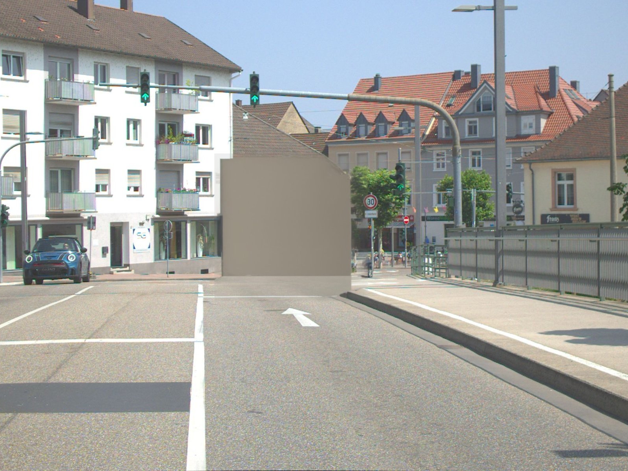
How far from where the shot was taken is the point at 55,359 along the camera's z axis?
48.3ft

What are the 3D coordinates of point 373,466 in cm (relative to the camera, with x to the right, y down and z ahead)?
(37, 144, 844)

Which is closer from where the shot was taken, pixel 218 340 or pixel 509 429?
pixel 509 429

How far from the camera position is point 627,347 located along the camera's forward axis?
14446 millimetres

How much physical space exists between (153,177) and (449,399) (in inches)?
2525

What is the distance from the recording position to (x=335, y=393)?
39.1 ft

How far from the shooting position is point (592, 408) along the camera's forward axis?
36.8 feet

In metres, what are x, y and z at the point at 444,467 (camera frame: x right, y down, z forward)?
(0.81, 1.45, 8.45)

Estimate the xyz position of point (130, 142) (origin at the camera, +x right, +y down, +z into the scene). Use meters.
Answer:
(-9.96, -5.05, 73.05)

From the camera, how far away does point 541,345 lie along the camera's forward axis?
15.0 meters

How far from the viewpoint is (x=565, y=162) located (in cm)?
7345

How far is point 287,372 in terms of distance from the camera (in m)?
13.6

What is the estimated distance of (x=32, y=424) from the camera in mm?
10049

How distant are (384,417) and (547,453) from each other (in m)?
1.86

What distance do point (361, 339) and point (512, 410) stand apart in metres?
6.53

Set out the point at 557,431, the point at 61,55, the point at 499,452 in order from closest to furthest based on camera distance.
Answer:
the point at 499,452 < the point at 557,431 < the point at 61,55

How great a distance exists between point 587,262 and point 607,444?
1434cm

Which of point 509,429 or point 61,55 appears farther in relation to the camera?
point 61,55

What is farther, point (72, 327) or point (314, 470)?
point (72, 327)

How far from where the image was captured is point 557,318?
737 inches

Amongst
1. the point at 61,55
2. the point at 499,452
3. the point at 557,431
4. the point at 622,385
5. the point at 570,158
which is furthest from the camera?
the point at 570,158

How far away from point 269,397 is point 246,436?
7.17 feet

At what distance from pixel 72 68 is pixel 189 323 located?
50.9 m
